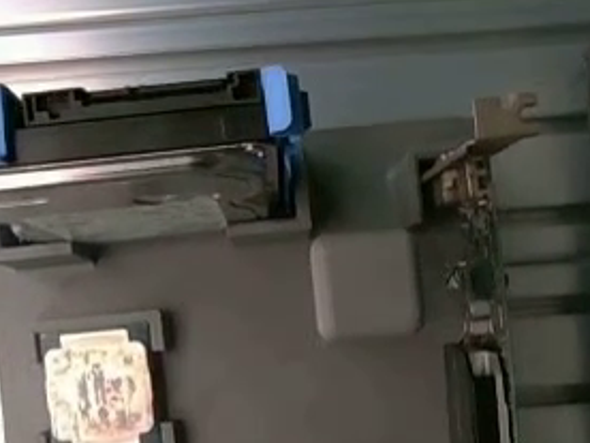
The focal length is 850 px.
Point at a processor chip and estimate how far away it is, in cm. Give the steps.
Location: (101, 401)
Edges: (48, 395), (150, 386)
Size in the image = √((150 - 48)² + (395 - 386)²) = 102 px
Physical size ≈ 4.2 cm
Distance from the camera = focal length × physical size / size in the image = 850 × 4.2 / 102 = 35.0 cm
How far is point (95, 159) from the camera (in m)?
0.216
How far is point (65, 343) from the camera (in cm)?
34.9
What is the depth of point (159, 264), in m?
0.360
